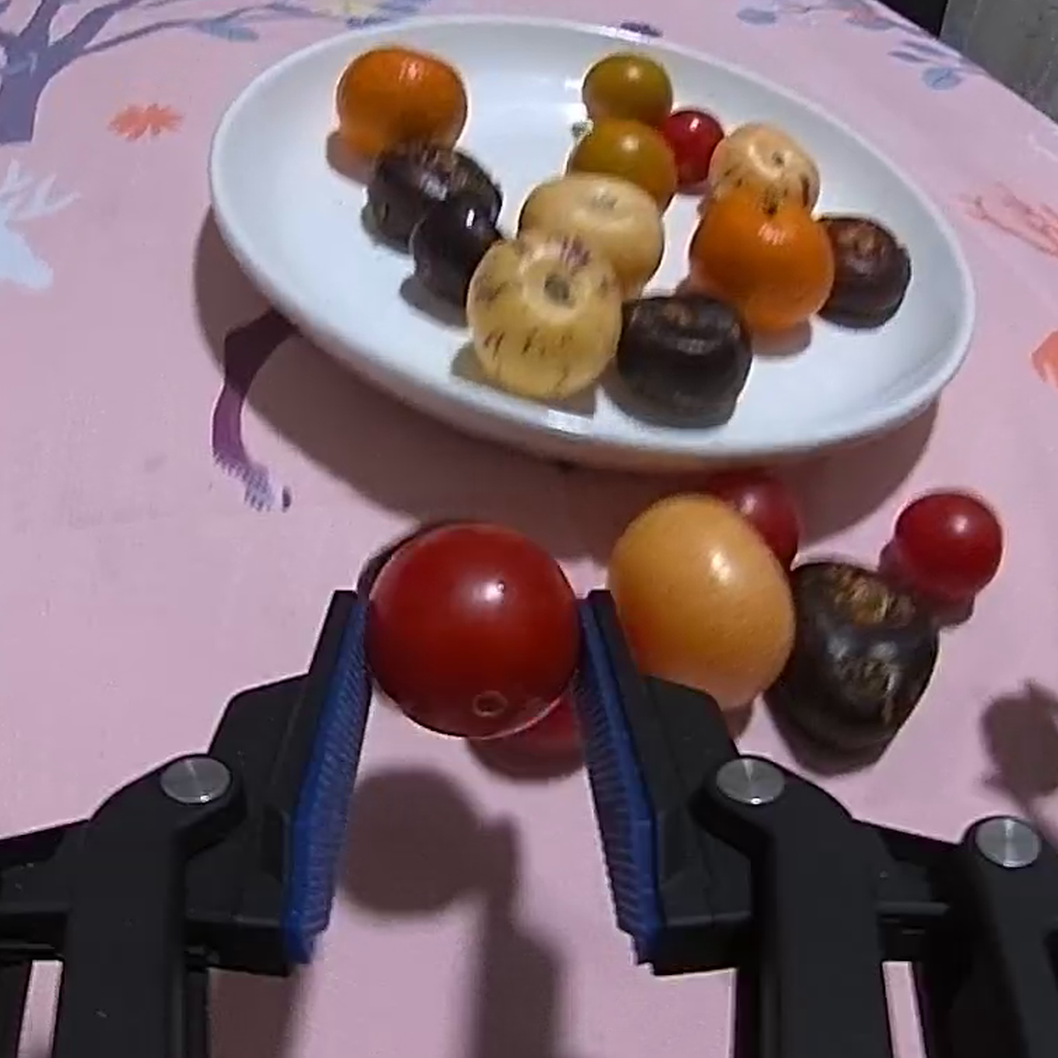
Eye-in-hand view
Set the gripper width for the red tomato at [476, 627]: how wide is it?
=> Around 2.8 centimeters
